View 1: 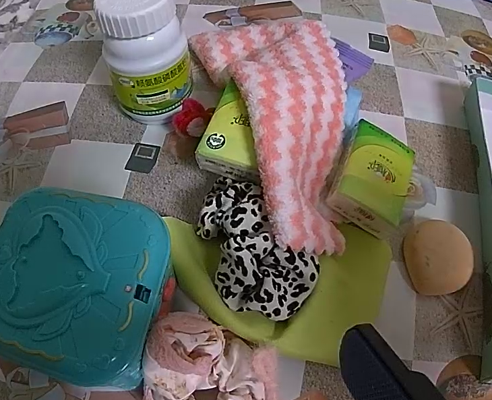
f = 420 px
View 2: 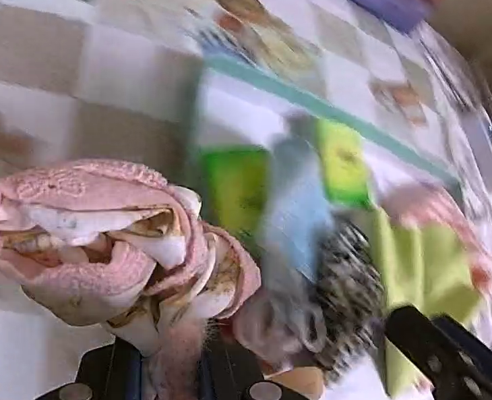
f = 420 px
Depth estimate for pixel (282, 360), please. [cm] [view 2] 20.8 cm
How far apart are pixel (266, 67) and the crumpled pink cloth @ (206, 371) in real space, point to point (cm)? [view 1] 17.6 cm
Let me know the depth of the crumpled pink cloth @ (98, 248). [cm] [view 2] 8.5 cm
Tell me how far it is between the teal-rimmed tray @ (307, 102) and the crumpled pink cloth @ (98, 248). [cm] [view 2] 23.3 cm
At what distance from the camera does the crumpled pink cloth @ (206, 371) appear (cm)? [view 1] 17.3 cm
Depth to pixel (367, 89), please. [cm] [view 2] 38.3 cm
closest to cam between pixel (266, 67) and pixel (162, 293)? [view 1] pixel (162, 293)
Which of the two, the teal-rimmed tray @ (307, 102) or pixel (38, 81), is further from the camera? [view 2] the teal-rimmed tray @ (307, 102)
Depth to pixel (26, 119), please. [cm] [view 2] 19.6 cm
